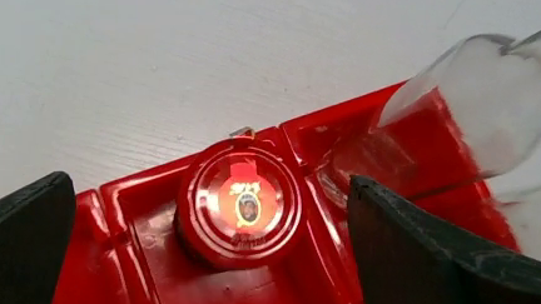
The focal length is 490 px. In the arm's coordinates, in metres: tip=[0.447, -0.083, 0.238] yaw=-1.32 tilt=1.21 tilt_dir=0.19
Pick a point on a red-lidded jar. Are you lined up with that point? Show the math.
Red-lidded jar: pixel (239, 203)
Going straight down, the gripper lands at: (186, 224)
Gap right in the image ~ 0.025 m
Gap up in the image ~ 0.010 m
Image right, in the arm's axes = (cos(yaw), sin(yaw)) = (cos(-1.32), sin(-1.32)) = (0.248, -0.969)
Image up, in the arm's axes = (-sin(yaw), cos(yaw)) = (0.969, 0.248)
Move = gap right * image right + gap up * image up = 0.025 * (0.248, -0.969) + 0.010 * (0.969, 0.248) = (0.016, -0.022) m
New position = tip + move = (0.447, -0.083) + (0.016, -0.022) = (0.463, -0.105) m
Length of the move = sqrt(0.016**2 + (-0.022)**2) = 0.027 m
Lined up (within 0.02 m)? 0.027 >= 0.02, so no
